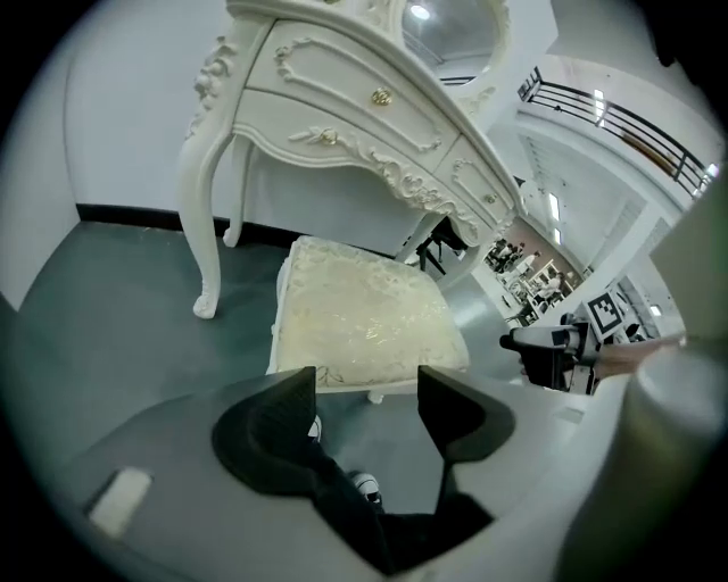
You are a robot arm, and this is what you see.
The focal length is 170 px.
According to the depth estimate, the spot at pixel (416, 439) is 51.1 cm from the camera.
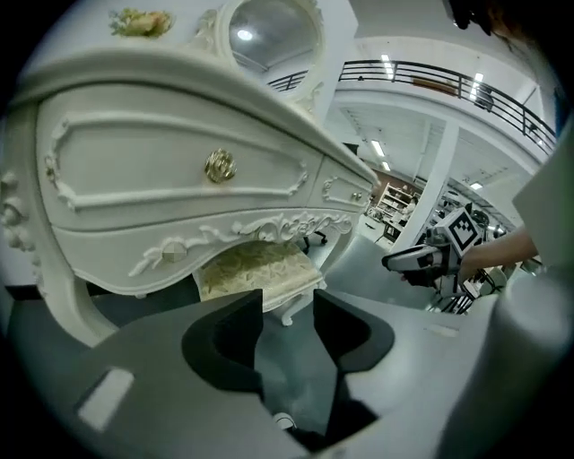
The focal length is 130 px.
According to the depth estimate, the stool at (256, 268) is 33.4 cm from the camera.
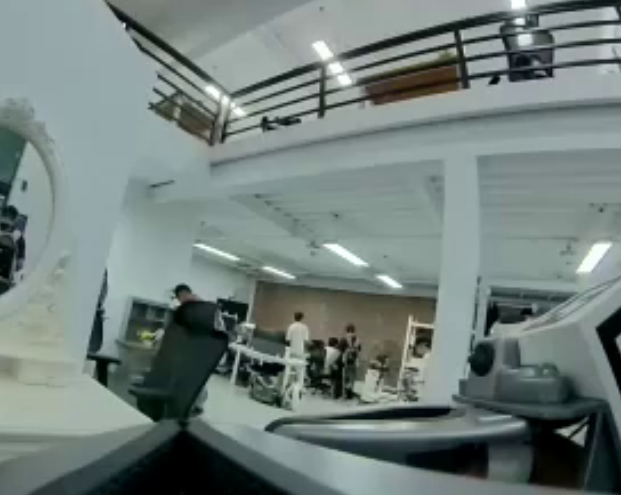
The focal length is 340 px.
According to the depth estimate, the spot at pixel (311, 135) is 291.7 cm from the camera.
